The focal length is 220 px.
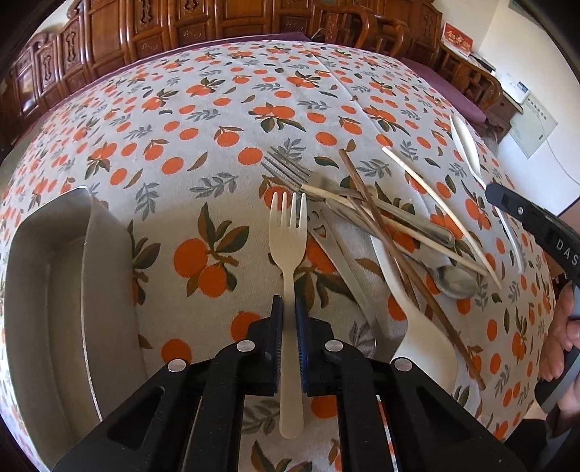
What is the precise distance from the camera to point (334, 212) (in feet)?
0.53

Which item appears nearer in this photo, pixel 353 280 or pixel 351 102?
pixel 353 280

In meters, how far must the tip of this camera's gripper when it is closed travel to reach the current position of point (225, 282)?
0.04

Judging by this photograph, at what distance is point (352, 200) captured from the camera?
0.524 feet

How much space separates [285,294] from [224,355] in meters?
0.06

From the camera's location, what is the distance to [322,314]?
13.1cm

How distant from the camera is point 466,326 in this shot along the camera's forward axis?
134mm

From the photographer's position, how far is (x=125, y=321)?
0.336 ft

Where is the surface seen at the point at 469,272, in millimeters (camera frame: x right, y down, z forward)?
(165, 23, 155)

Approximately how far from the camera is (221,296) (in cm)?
13.0

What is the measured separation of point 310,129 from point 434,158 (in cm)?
15.3

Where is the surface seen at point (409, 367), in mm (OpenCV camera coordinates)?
(42, 42, 62)

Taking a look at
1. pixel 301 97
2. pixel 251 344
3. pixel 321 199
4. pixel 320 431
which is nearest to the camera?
pixel 251 344

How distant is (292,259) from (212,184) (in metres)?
0.09

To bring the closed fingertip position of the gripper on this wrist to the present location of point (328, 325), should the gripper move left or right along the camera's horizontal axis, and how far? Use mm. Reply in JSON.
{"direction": "right", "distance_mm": 18}

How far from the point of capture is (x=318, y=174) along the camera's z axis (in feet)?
0.58

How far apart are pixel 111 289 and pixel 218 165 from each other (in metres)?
0.13

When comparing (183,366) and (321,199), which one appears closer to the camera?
(183,366)

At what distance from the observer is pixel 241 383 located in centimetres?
6.3

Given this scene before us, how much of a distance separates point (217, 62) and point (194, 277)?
375 mm

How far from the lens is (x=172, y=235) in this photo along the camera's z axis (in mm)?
143

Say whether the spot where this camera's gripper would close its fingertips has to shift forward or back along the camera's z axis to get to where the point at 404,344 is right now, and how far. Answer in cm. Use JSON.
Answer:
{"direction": "back", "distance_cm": 3.0}

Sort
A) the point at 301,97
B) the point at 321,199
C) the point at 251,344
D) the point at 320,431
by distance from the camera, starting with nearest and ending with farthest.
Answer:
the point at 251,344
the point at 320,431
the point at 321,199
the point at 301,97

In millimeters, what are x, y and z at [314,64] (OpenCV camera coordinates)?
(43, -313, 287)

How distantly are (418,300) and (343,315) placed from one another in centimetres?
6.1

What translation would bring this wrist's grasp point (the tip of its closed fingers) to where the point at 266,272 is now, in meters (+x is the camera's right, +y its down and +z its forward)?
(-0.014, -0.019, 0.009)

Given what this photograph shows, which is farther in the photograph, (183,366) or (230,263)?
(230,263)
